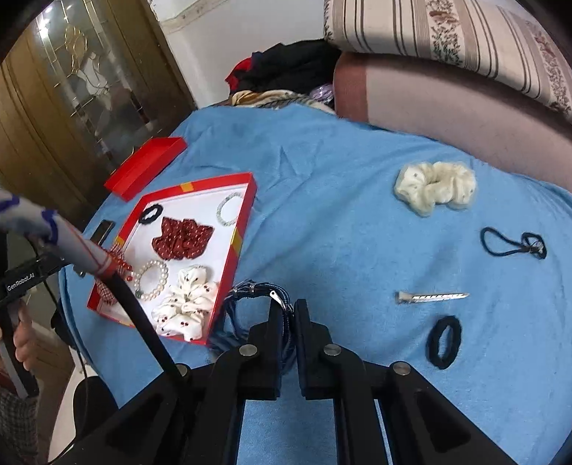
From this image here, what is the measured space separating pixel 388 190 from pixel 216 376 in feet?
1.037

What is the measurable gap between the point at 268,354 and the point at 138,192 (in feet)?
1.880

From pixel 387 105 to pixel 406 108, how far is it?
4.3cm

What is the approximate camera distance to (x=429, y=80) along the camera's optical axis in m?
0.314

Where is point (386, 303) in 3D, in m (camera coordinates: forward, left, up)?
(0.207, -0.104, -0.072)

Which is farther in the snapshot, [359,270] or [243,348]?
[359,270]

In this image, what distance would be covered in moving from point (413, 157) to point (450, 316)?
285mm

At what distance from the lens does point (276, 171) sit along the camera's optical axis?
0.384 m

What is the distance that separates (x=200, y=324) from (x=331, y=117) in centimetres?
51.0

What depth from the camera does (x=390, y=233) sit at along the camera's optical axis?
25.8 centimetres

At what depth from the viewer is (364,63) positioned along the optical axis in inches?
15.18

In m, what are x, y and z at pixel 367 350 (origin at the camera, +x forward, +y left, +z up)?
(0.184, -0.078, -0.111)

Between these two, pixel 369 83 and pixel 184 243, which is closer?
pixel 184 243

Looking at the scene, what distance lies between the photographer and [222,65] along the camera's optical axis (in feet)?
2.733

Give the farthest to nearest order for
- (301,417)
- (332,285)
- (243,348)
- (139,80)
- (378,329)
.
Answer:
(139,80) → (332,285) → (378,329) → (301,417) → (243,348)

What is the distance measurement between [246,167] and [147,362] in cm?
36.4

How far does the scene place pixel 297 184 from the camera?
0.352 m

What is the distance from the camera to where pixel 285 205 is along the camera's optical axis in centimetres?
32.9

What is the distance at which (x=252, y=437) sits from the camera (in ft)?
0.478

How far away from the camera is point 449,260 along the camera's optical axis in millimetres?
213

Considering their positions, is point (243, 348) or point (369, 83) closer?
point (243, 348)

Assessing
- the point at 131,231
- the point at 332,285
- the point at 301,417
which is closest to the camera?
the point at 301,417

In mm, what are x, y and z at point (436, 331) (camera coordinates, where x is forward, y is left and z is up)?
(162, -142, -91)
